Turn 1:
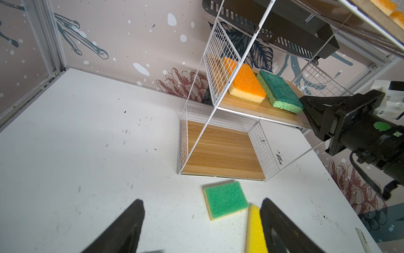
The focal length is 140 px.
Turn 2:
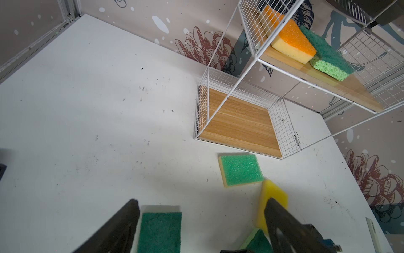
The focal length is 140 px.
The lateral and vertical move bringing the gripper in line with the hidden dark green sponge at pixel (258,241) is 11.9 cm right and 24.4 cm down.
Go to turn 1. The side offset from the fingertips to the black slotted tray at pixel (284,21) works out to 20.8 cm right.
